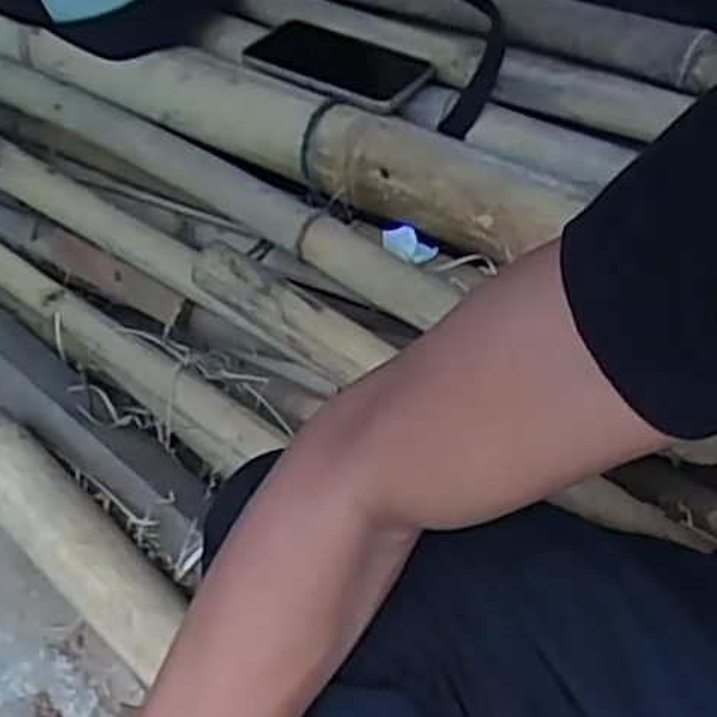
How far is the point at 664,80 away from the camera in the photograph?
2.278 ft

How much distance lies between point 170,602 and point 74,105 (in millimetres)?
504

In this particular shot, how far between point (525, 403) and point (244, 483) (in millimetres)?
243

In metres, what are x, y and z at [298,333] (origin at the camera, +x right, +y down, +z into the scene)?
(-0.043, -0.018, 0.667)

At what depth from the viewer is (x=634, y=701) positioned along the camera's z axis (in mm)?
409

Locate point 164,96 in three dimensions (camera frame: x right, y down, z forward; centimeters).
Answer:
(-17.2, -23.2, 83.7)

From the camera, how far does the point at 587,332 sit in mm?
273

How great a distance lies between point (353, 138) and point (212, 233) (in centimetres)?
16.4

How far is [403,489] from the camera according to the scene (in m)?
0.345

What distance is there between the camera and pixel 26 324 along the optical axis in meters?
0.814

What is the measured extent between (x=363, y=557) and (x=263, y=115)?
526 mm

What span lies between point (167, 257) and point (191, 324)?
6.5 cm

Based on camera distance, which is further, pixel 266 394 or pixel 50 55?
pixel 50 55

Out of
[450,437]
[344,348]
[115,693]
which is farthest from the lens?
[344,348]

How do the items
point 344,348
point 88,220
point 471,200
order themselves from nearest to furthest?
1. point 344,348
2. point 471,200
3. point 88,220

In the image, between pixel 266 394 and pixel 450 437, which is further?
pixel 266 394

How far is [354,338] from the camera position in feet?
2.155

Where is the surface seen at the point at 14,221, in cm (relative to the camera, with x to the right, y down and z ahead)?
(-32.4, -12.9, 88.8)

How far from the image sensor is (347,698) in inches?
16.57

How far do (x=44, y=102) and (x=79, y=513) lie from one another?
0.461 metres

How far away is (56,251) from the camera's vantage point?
0.844 metres

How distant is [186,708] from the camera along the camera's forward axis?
0.371 meters

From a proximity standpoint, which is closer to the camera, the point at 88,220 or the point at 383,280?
the point at 383,280
